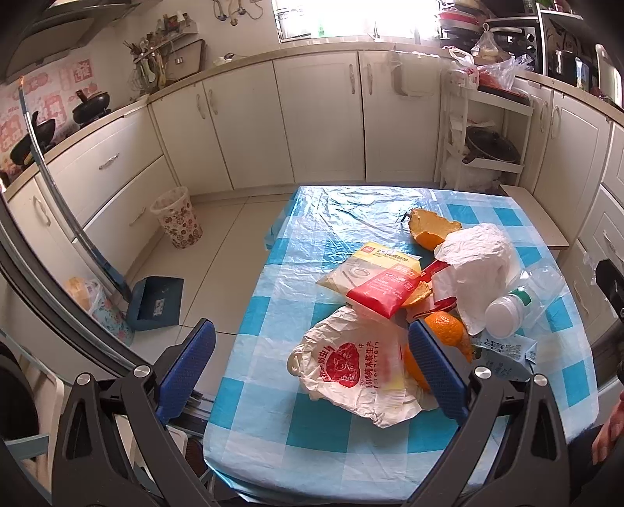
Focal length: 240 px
[request] Can you tell how far pixel column 450, row 135 is from the camera? Answer in a sentence.
[reply] That's 85 cm.
[request] Can you tell if pixel column 305, row 451 is more than 30 cm away from the camera? Reply YES or NO.
[reply] NO
[request] Give me the range from the camera to pixel column 155, row 358. Tell me briefly.
[reply] Approximately 68 cm.
[request] I'm trying to figure out if pixel column 145, row 82 or the checked worktop at column 249, row 425 is closer to the camera. Which? Tell me briefly.
[reply] The checked worktop at column 249, row 425.
[request] Which object lies further away from the lens, pixel column 142, row 122 or the printed bag at column 351, row 370? Tell me briefly.
[reply] Pixel column 142, row 122, by depth.
[request] Quick one: depth of pixel column 348, row 330? Answer in a sentence.
[reply] It's about 22 cm away.
